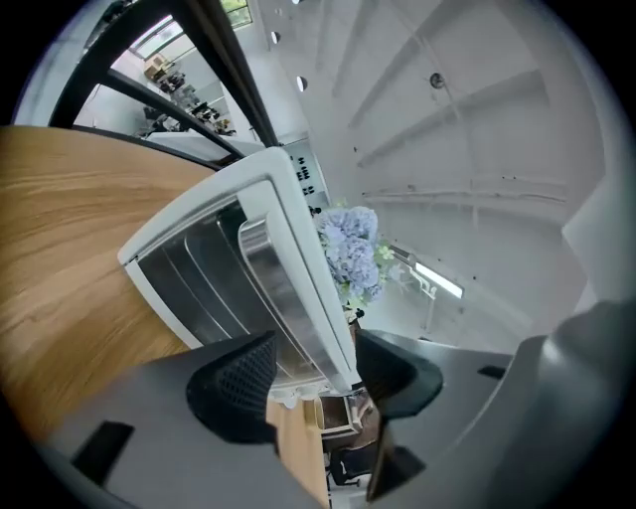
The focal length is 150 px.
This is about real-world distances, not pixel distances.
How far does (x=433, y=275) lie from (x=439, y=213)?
1.27 meters

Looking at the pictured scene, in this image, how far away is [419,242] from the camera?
11.046 ft

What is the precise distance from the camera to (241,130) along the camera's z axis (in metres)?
4.29

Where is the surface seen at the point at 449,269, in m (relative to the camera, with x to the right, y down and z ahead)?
(2.731, 0.271, 2.492)

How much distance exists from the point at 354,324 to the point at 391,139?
4.94m

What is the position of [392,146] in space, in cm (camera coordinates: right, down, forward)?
(194.6, -285.3, 313.4)

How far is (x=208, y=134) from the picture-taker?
1.372 feet

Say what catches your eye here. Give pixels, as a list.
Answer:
- oven (189, 288)

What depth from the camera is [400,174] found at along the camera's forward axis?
3288mm

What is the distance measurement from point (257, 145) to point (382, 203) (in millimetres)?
4108

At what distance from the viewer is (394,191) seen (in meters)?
3.75

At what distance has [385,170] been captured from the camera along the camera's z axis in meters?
3.90

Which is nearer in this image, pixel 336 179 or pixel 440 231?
pixel 440 231

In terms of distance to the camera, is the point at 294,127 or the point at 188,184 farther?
the point at 294,127

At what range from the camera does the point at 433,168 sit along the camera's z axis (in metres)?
2.22

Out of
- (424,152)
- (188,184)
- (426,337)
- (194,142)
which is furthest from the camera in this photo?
(426,337)

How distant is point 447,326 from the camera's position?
8.502 ft

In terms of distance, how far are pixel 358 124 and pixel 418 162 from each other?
3.07 metres
